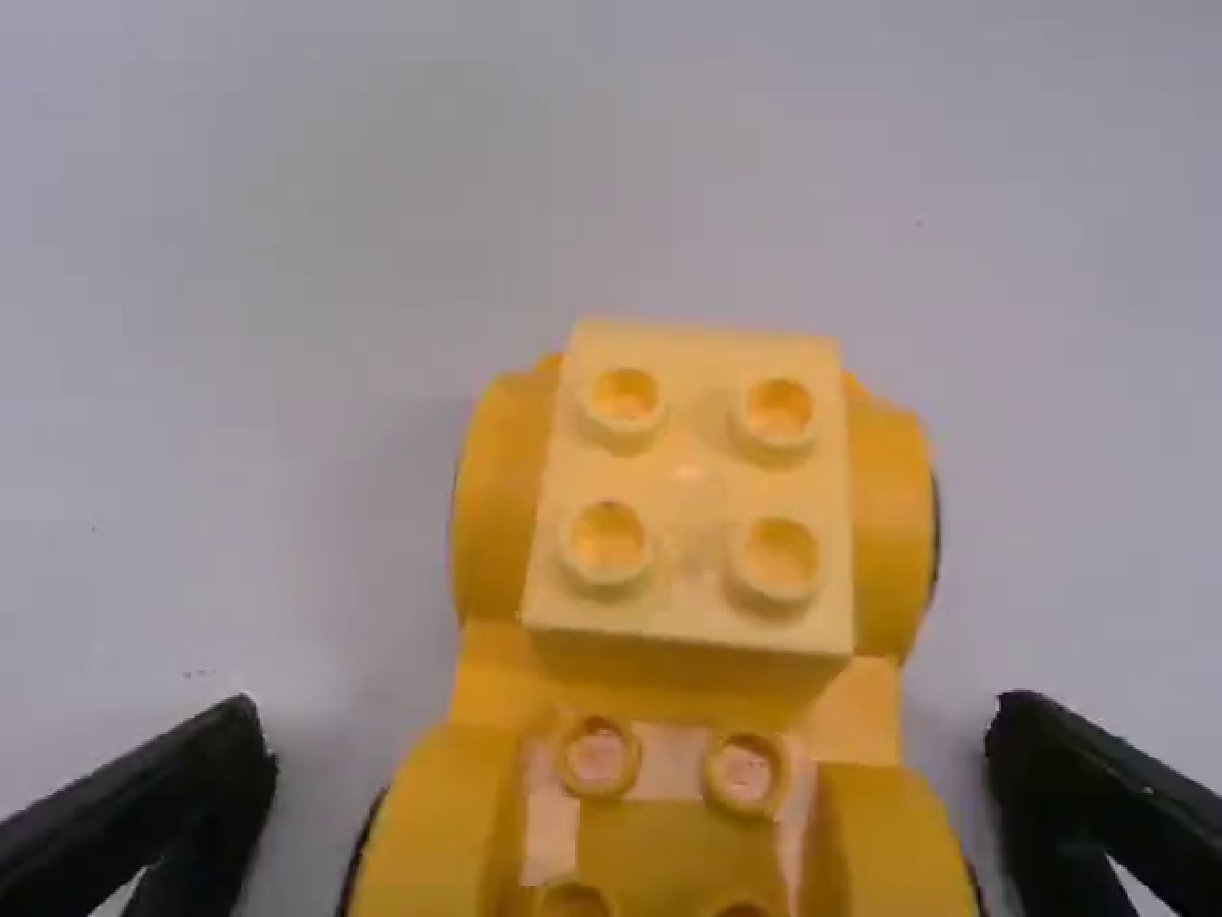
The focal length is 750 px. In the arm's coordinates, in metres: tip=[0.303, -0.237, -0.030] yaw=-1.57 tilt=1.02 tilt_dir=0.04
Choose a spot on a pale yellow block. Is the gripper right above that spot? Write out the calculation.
Pale yellow block: at (694, 497)
Going straight down, the gripper lands at: (631, 736)
Error right in the picture ≈ 0.008 m
Error up in the picture ≈ 0.018 m
Picture right, in the arm's axes = (cos(yaw), sin(yaw)) = (cos(-1.57), sin(-1.57)) = (0.001, -1.000)
Picture up, in the arm's axes = (-sin(yaw), cos(yaw)) = (1.000, 0.001)
Move = error right × picture right + error up × picture up = 0.008 × (0.001, -1.000) + 0.018 × (1.000, 0.001) = (0.018, -0.008) m
Goal = tip + move = (0.303, -0.237) + (0.018, -0.008) = (0.321, -0.245) m
Length of the move = √(0.018² + (-0.008)²) = 0.01970 m
Lined up (within 0.02 m)? 0.01970 < 0.02, so yes
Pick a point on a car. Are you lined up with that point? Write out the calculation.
Car: at (501, 518)
Going straight down, the gripper lands at: (631, 736)
Error right in the picture ≈ -0.014 m
Error up in the picture ≈ 0.020 m
Picture right, in the arm's axes = (cos(yaw), sin(yaw)) = (cos(-1.57), sin(-1.57)) = (0.001, -1.000)
Picture up, in the arm's axes = (-sin(yaw), cos(yaw)) = (1.000, 0.001)
Move = error right × picture right + error up × picture up = -0.014 × (0.001, -1.000) + 0.020 × (1.000, 0.001) = (0.020, 0.014) m
Goal = tip + move = (0.303, -0.237) + (0.020, 0.014) = (0.323, -0.223) m
Length of the move = √(0.020² + 0.014²) = 0.024 m
Lined up (within 0.02 m)? 0.024 ≥ 0.02, so no
